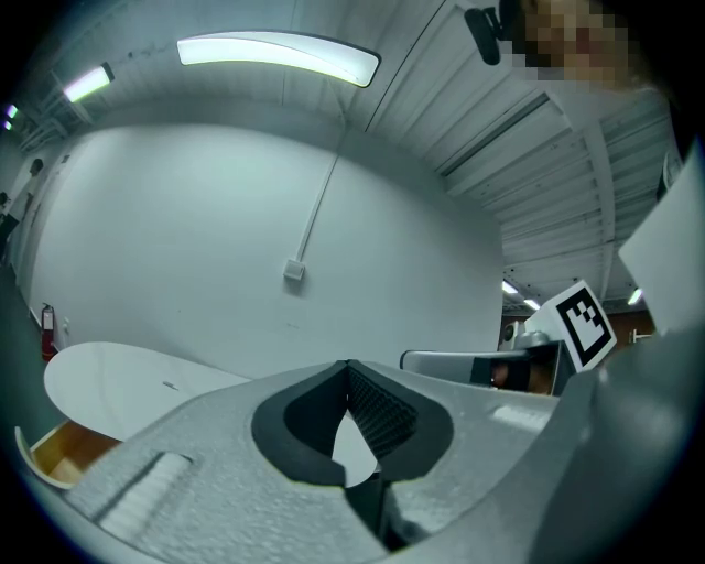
**I want to know how far the spot at (297, 145) is from the camera. Answer in cm.**
approximately 90.5 cm

**I want to know how far the spot at (418, 302) is from the camera. Answer in cm.**
approximately 104.0 cm

**I want to know how far the spot at (250, 142) is from the camera. Answer in cm.**
approximately 80.7 cm

**I want to know how far the spot at (373, 224) is from the camera. Answer in cm.**
approximately 100.1 cm

**I want to know how far the spot at (383, 361) is from the camera. Answer in cm.**
approximately 91.5 cm

**I want to know how far the spot at (405, 289) is from the camera. Answer in cm.**
approximately 102.0 cm

**Where along the depth axis is the spot at (418, 191), counting from the camera? Answer in cm.**
approximately 117.6 cm

